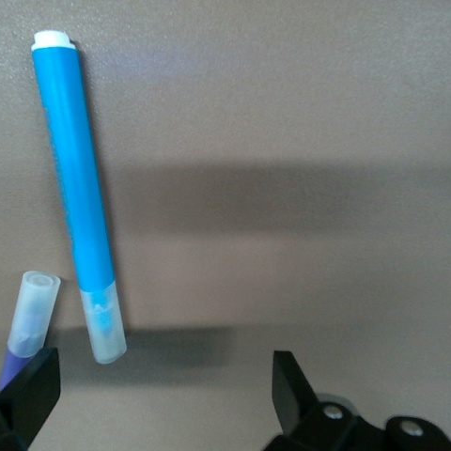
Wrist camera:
<question>Could a parallel gripper set to 0.03 m close around the blue marker @ (54, 54)?
[A] Yes
[B] No</question>
<answer>A</answer>
<question>length the blue marker @ (54, 54) please
[A] 0.13 m
[B] 0.09 m</question>
<answer>A</answer>
